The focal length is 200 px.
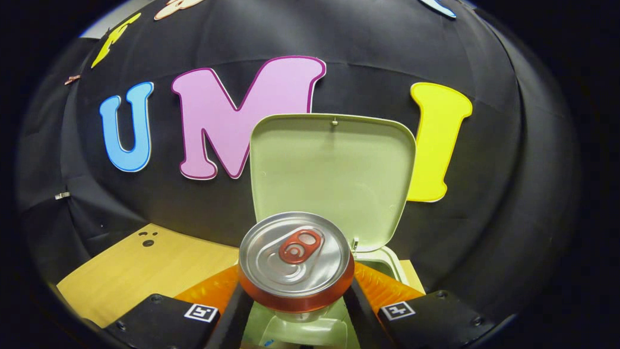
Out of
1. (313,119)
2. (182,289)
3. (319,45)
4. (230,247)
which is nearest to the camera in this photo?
(313,119)

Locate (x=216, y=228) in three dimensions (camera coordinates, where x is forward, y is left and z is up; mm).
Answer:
(522, 289, -190)

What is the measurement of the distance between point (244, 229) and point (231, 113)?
34.9cm

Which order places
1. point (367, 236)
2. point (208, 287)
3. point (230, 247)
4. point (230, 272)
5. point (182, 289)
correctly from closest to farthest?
point (208, 287)
point (230, 272)
point (367, 236)
point (182, 289)
point (230, 247)

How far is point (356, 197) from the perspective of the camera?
212mm

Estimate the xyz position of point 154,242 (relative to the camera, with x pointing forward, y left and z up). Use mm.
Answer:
(546, 642, -315)

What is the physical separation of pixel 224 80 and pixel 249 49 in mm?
90

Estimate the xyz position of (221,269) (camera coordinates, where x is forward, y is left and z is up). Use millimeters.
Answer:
(488, 275, -341)

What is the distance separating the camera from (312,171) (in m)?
0.208

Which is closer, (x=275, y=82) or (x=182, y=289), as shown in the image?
(x=275, y=82)

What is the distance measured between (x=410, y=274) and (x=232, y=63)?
2.594ft

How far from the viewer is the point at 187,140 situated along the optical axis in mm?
379

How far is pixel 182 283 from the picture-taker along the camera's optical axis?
1.257 feet

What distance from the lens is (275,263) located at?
0.078 m

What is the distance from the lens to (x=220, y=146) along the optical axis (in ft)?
1.248

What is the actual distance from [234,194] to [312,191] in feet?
0.948

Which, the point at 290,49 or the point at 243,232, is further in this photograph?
the point at 243,232

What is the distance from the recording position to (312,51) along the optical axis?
287 millimetres

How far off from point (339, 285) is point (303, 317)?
0.122 ft

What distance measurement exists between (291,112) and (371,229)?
0.263m

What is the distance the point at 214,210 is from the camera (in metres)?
0.474

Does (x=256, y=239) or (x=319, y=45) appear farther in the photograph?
(x=319, y=45)

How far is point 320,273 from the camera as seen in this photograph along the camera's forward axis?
0.076 m
